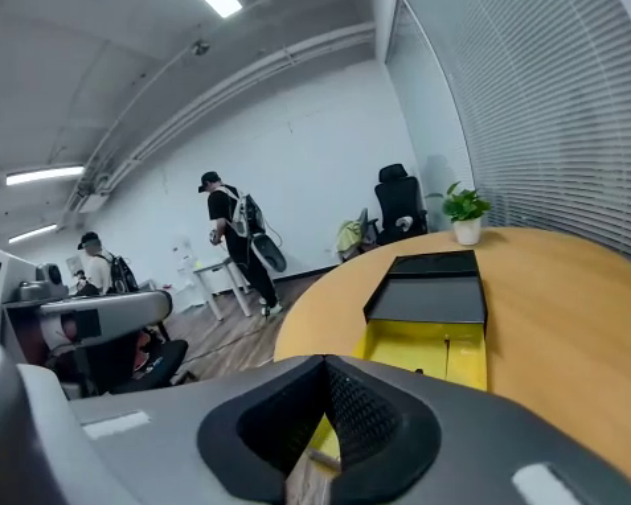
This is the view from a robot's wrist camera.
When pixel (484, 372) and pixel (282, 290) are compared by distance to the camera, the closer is pixel (484, 372).
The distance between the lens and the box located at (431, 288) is 0.38 metres.
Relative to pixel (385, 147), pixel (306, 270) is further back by 0.77 metres.
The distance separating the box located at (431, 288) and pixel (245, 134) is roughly 3.07 metres.
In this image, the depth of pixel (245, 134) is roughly 2.56 metres.
